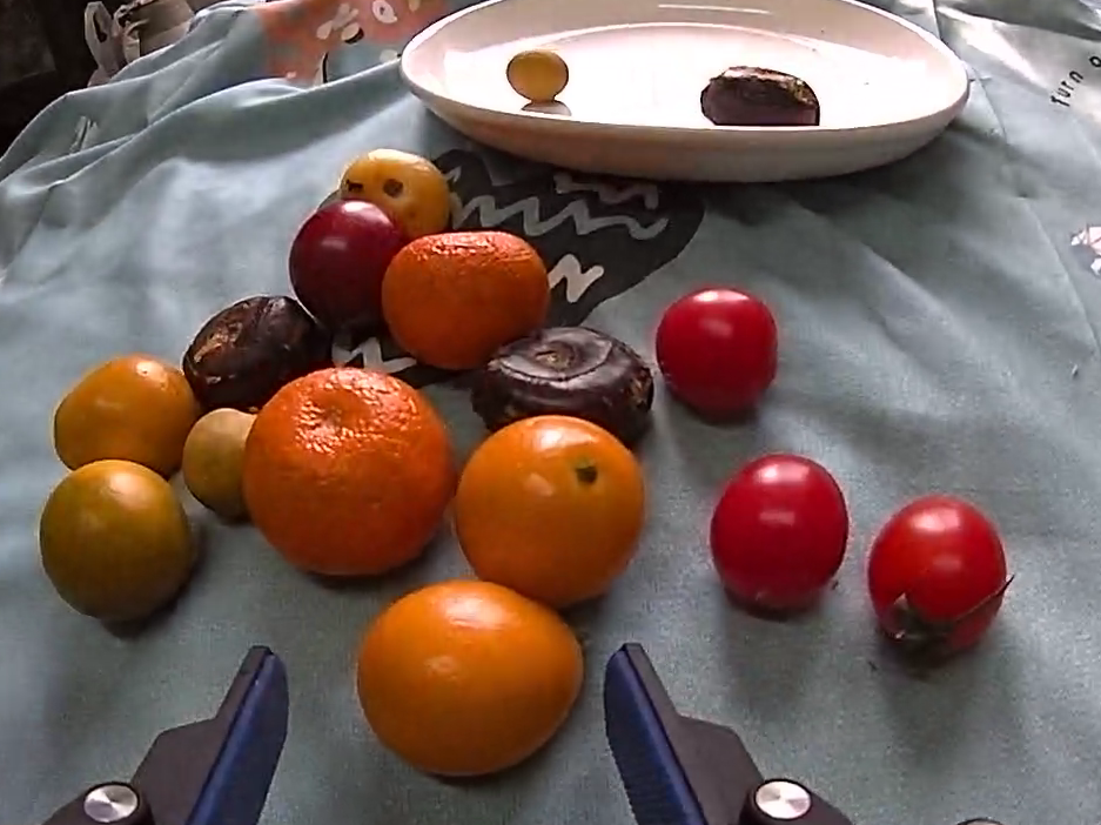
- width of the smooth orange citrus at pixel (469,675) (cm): 3.7
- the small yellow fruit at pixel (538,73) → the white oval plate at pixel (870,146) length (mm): 148
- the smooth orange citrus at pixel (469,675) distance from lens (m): 0.114
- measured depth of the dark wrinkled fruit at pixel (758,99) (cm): 22.1
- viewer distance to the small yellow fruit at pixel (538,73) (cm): 27.5
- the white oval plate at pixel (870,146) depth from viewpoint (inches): 7.3
